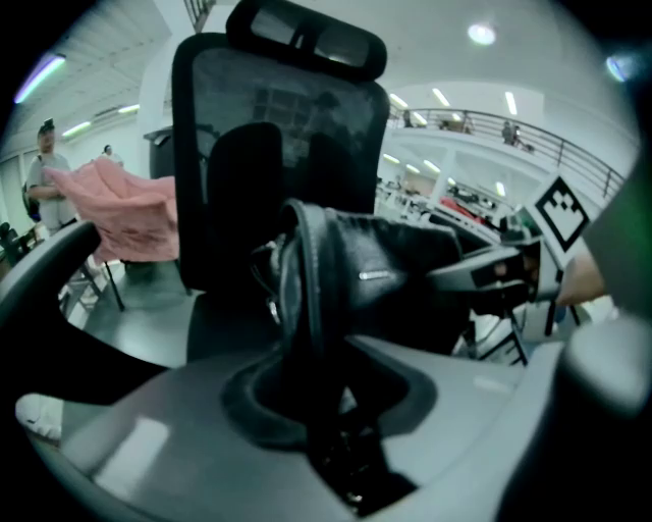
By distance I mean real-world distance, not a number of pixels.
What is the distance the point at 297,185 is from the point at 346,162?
0.437 feet

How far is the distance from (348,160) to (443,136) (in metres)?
4.958

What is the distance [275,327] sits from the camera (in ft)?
0.882

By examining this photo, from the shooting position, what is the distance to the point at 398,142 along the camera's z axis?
3.899 metres

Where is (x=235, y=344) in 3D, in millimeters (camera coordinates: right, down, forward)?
(-160, 144, 225)

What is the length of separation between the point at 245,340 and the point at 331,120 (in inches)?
18.56

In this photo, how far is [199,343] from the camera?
20.5cm

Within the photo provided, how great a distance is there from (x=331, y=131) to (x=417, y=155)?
5450 mm

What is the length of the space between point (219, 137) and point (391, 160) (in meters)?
5.590

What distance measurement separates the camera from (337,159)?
12.07 inches

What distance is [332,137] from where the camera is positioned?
280 mm

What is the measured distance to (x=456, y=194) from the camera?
3.155 m

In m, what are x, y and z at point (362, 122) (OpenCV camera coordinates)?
(0.084, -0.342, 0.298)

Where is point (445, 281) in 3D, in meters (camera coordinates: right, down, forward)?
(0.116, 0.020, 0.129)

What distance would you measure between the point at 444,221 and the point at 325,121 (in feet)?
1.080

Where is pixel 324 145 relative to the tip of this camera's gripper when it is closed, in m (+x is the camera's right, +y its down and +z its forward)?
(-0.015, -0.299, 0.169)

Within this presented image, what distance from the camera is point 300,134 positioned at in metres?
0.246

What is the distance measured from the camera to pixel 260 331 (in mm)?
257

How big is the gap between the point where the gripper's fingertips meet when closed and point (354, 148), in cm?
38.5

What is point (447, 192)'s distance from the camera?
3348 mm
